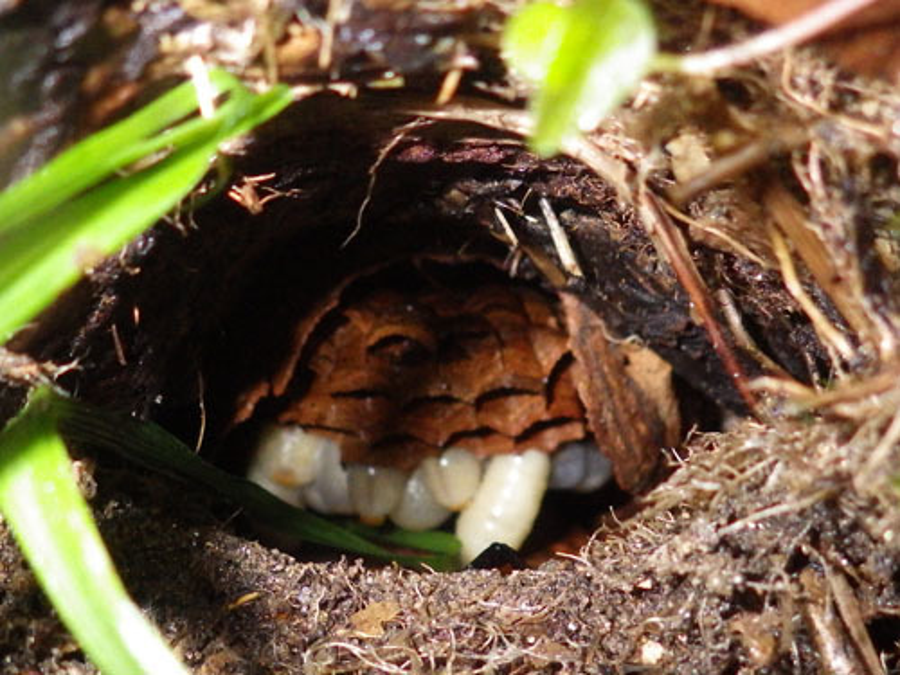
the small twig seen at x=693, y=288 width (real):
0.2 cm
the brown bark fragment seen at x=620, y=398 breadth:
1.1 cm
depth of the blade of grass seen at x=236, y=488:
14.8 cm
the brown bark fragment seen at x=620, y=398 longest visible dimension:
2.5 cm
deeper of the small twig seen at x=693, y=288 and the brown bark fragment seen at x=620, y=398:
The brown bark fragment
